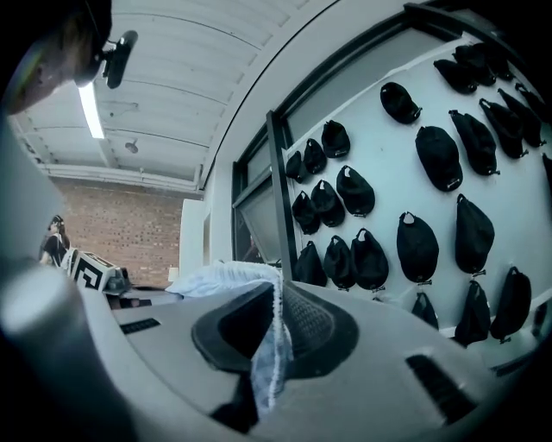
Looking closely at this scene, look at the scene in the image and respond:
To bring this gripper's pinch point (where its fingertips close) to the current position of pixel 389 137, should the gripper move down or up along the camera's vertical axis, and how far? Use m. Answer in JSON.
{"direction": "up", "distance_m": 0.417}

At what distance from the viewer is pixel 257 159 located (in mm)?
1595

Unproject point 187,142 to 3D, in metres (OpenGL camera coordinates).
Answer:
(-1.371, 1.130, -1.559)

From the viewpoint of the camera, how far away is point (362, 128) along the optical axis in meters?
0.534

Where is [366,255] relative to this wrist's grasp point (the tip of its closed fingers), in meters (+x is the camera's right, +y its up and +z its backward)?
(0.349, -0.097, -0.341)

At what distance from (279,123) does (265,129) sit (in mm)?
271

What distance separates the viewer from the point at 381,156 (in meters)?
0.471

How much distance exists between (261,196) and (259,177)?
23.3cm

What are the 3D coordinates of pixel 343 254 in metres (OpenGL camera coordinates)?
(0.284, -0.162, -0.536)

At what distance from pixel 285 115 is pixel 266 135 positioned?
330mm

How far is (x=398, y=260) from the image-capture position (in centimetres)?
39.5

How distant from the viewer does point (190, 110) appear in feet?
3.716

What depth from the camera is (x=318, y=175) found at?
29.56 inches

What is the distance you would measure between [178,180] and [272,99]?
6.211ft

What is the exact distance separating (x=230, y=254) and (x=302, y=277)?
104.9 centimetres

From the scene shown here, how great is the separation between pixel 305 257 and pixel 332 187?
0.395 meters

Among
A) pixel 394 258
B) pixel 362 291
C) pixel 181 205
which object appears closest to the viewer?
pixel 394 258

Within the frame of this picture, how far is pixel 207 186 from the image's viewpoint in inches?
83.59

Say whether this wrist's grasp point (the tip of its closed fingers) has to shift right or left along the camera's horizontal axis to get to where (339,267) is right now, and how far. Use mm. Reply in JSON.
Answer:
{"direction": "right", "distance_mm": 263}

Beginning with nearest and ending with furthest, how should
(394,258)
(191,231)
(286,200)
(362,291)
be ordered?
(394,258)
(362,291)
(286,200)
(191,231)

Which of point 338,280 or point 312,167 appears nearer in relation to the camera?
point 338,280

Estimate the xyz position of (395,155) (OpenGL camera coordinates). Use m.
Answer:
(0.498, 0.266, -0.423)

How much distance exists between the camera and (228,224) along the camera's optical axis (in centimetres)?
151.9

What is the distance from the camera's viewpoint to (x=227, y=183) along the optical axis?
166.2 cm

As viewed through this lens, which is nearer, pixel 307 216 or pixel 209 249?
pixel 307 216

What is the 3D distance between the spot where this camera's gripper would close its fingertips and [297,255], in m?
0.684

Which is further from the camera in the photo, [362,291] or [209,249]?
[209,249]
